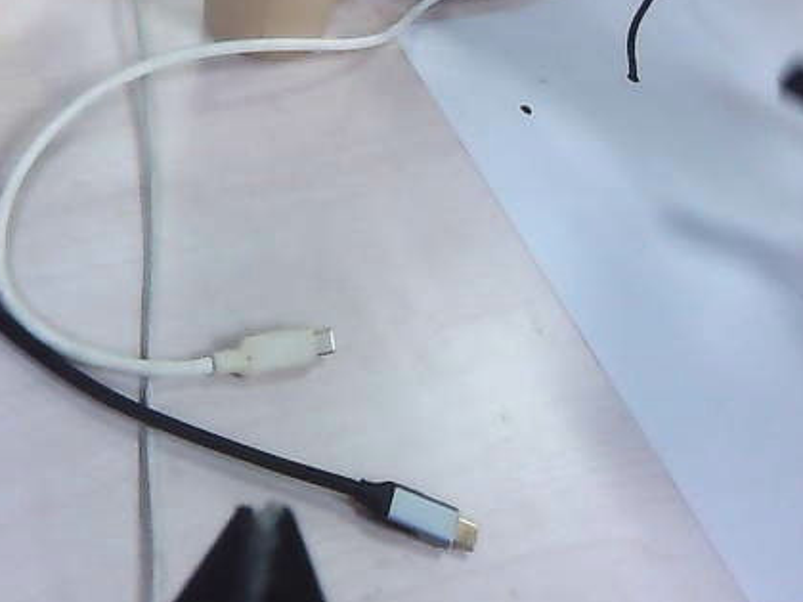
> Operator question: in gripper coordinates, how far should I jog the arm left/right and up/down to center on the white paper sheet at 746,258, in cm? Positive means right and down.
+16.5, +11.4
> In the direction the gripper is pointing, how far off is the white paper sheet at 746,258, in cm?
22.9
